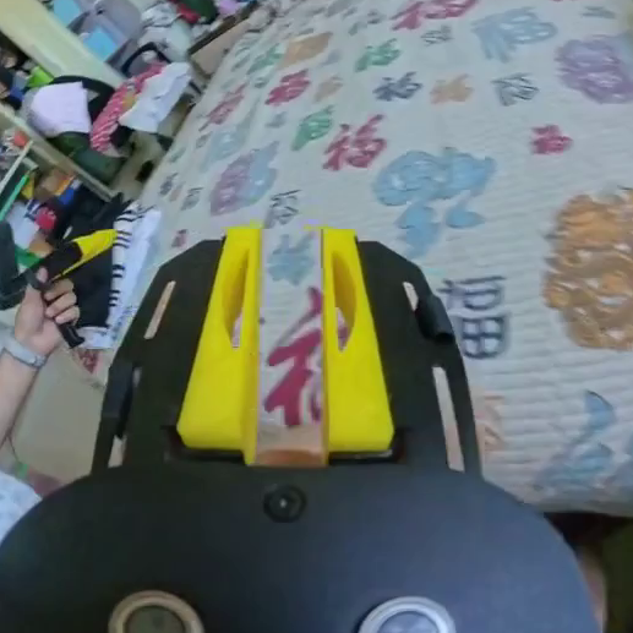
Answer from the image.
Check: the spot at pixel (x=520, y=147) nearer than 9 inches to camera?
1: No 2: Yes
Answer:
1
Compute the depth of the spot at pixel (x=85, y=179) in camera coordinates.
1: 165.0 inches 2: 76.7 inches
Answer:
2
How far from the camera would you say the spot at pixel (x=535, y=495) is?
1: 9.4 inches 2: 19.4 inches 3: 4.6 inches 4: 39.8 inches
Answer:
1
Determine whether the spot at pixel (x=159, y=26) is positioned at a distance of less than 30 inches from the camera.
1: No 2: Yes
Answer:
1
Which is the more faraway one, the spot at pixel (x=209, y=198) or the spot at pixel (x=53, y=75)?
1: the spot at pixel (x=209, y=198) 2: the spot at pixel (x=53, y=75)
Answer:
2
